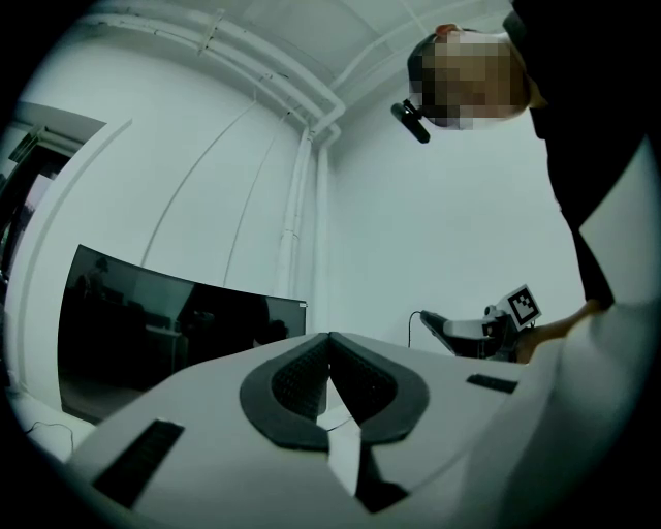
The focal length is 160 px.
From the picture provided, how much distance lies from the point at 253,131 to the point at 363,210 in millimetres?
954

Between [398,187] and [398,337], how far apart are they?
906 mm

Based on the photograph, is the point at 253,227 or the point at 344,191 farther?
the point at 344,191

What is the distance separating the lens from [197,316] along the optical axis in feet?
0.874

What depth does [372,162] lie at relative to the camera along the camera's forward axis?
1.166 m

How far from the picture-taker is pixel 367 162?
121.0 centimetres

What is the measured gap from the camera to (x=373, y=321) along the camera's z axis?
80.9 centimetres

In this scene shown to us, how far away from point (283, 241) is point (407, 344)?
2.466 ft

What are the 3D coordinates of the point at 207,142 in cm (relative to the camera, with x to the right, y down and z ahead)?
(-64.5, -62.6, 56.4)

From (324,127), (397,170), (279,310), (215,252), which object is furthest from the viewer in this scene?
(324,127)

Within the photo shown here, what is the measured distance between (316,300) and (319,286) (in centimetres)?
6.8

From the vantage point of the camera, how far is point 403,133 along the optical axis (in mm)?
1004

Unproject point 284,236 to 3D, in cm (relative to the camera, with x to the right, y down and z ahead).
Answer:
(-20.9, -11.6, 68.5)

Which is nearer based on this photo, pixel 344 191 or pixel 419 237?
pixel 419 237

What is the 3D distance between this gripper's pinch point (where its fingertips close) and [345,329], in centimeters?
88.8

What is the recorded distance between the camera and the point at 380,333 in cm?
75.9

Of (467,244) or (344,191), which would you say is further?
(344,191)

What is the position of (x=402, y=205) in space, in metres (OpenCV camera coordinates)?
(0.439, -0.348, 0.879)

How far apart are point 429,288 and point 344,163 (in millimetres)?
1420

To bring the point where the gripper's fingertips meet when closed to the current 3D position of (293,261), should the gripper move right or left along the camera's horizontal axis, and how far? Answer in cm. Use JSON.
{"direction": "left", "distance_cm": 17.6}

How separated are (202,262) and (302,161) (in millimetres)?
905

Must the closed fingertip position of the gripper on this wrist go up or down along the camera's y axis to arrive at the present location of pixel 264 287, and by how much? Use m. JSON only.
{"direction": "down", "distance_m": 0.059}

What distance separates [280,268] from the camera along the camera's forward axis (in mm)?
622

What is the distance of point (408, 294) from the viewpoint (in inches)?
28.40

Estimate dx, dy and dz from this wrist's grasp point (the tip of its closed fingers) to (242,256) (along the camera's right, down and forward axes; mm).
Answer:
(-379, -74, 494)

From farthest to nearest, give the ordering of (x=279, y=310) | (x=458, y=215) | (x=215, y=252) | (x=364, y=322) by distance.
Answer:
(x=364, y=322)
(x=458, y=215)
(x=215, y=252)
(x=279, y=310)

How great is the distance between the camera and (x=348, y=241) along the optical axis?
1.111 m
